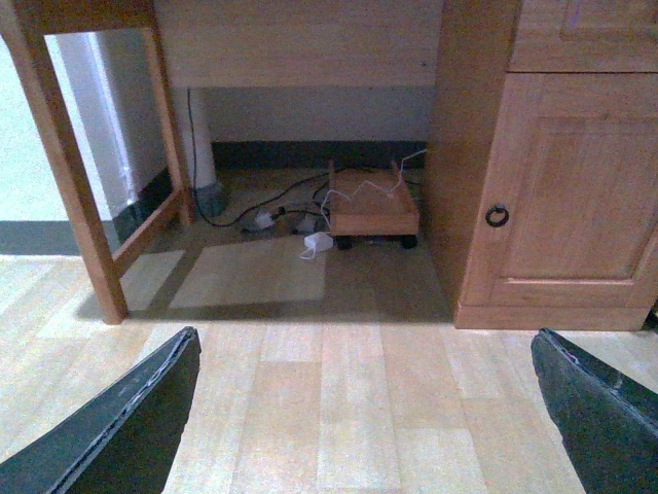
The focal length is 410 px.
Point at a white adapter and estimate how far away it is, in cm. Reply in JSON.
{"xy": [319, 243], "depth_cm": 118.8}
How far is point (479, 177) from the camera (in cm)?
77.2
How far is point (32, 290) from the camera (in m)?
1.02
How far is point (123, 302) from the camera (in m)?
0.91
